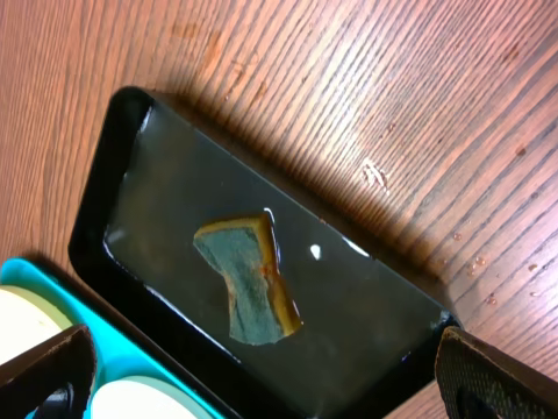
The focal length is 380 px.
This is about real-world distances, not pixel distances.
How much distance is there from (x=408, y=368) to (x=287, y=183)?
154 millimetres

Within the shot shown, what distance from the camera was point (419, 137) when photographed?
0.222 metres

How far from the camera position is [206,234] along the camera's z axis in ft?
0.934

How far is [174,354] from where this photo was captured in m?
0.313

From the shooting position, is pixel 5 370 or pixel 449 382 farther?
pixel 449 382

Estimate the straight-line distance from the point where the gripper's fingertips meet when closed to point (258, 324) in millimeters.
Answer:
192

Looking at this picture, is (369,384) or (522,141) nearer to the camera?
(522,141)

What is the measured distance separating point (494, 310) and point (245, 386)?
0.204m

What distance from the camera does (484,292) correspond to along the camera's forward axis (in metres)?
0.237

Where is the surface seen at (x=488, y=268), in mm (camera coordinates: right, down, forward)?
(126, 35, 231)

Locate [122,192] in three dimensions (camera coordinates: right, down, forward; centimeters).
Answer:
(-13.4, -1.4, 31.7)

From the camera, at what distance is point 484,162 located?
213mm

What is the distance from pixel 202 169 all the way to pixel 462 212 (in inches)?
6.96

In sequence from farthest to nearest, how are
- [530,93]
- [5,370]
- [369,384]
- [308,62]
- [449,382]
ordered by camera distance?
[369,384], [308,62], [530,93], [449,382], [5,370]

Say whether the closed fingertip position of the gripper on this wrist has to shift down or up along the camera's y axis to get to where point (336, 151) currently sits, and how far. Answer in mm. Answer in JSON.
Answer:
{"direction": "up", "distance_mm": 71}

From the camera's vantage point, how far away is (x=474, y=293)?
9.40 inches

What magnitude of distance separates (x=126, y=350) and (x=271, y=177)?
0.282m

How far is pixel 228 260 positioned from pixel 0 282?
1.089ft

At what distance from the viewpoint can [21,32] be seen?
0.313 metres

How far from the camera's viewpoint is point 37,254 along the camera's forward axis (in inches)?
16.03

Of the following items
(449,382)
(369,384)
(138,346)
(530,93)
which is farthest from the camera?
(138,346)

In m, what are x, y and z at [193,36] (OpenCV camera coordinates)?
(-0.059, -0.118, 0.255)

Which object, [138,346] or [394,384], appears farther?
[138,346]

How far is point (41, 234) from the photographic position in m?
0.394

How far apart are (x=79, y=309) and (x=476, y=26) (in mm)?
421

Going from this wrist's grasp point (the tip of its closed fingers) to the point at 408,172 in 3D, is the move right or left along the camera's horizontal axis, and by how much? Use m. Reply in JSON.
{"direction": "right", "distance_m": 0.082}

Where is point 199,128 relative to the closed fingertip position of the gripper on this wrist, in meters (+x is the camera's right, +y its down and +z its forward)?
(-0.045, -0.084, 0.134)
